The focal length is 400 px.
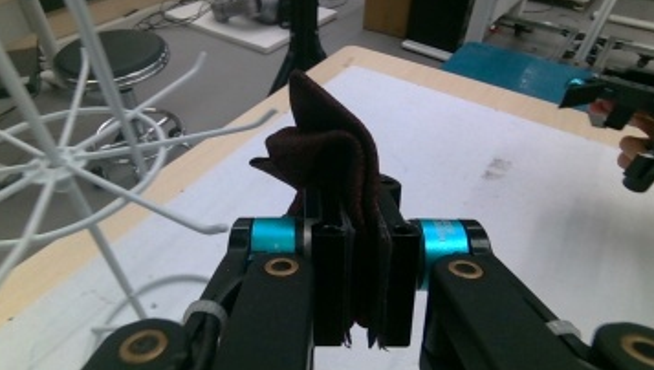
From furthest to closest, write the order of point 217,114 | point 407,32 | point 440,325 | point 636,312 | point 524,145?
point 407,32, point 217,114, point 524,145, point 636,312, point 440,325

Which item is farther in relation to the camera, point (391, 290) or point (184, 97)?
point (184, 97)

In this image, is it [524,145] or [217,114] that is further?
[217,114]

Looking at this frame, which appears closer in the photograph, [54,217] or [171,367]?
[171,367]

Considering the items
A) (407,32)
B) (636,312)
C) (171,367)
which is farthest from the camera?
(407,32)

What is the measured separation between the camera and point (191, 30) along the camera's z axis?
2344 mm

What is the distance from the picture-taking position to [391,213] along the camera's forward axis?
91mm

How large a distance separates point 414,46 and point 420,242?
7.515 feet

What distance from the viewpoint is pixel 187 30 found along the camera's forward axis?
92.26 inches

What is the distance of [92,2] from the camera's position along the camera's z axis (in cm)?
226.0

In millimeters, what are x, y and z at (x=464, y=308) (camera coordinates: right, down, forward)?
(21, 19, 61)

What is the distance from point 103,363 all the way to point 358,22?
264.9cm

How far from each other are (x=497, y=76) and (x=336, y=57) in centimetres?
107.4

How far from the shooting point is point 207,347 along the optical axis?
59 mm

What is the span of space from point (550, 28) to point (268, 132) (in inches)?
93.24

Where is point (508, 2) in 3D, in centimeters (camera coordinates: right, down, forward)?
(93.1, -93.9, 207.4)

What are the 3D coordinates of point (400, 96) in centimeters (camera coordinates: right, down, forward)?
(11.5, -14.1, 63.4)

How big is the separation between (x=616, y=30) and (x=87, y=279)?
3.072 m

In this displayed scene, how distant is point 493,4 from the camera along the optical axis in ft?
6.159

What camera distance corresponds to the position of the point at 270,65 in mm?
2056

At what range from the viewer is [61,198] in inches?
57.21

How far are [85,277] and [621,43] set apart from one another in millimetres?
2657

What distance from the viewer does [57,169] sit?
0.181m
